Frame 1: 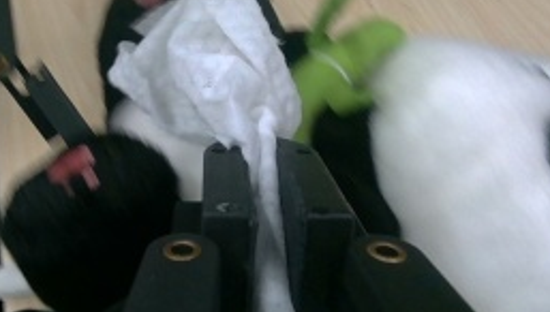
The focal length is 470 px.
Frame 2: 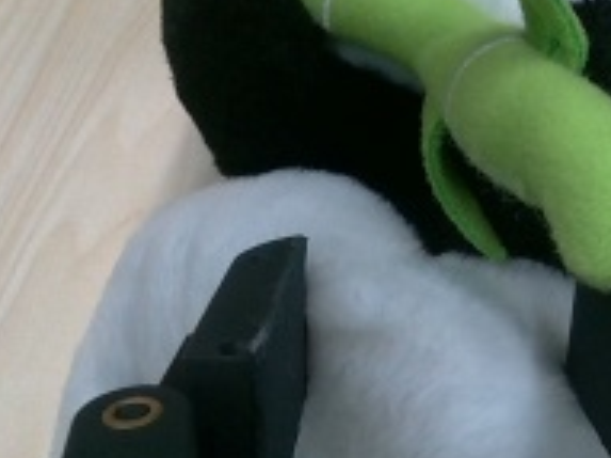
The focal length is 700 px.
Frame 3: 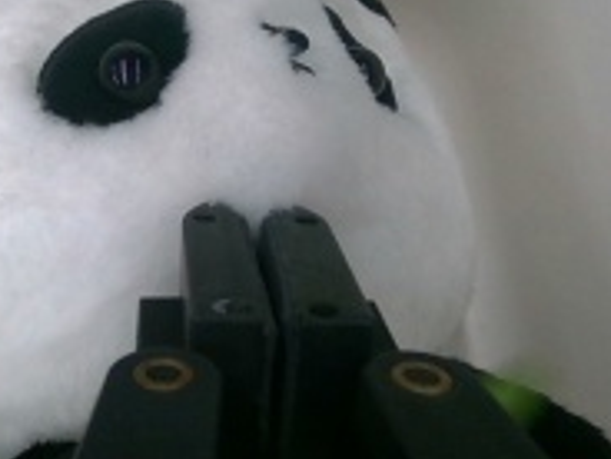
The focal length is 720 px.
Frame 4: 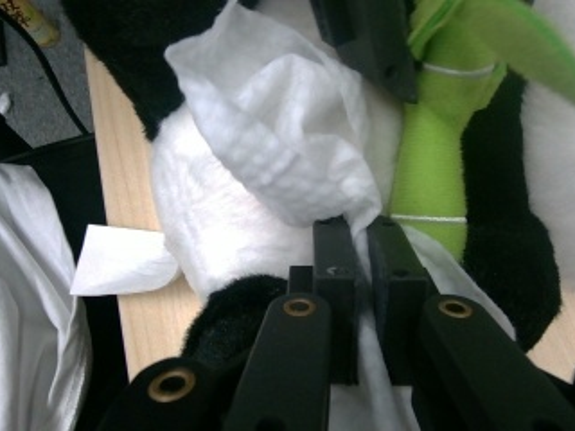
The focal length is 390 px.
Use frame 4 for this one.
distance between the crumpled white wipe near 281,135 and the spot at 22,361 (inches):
11.7
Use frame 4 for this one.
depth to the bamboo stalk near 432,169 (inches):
3.9
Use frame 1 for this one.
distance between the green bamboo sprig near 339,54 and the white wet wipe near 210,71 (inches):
3.3
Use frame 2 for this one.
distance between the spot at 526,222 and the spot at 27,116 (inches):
7.6
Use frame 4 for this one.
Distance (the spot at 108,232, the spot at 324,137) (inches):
6.5
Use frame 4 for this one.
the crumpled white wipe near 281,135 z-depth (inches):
2.7
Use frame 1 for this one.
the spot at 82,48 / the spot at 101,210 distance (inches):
8.4
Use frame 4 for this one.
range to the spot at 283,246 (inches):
3.4
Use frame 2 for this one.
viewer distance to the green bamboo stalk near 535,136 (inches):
3.1
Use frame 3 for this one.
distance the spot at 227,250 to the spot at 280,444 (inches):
1.0
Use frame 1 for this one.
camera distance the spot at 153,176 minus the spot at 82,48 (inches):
-7.0
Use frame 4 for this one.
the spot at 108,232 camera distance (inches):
8.1
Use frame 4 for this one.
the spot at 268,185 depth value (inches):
2.8
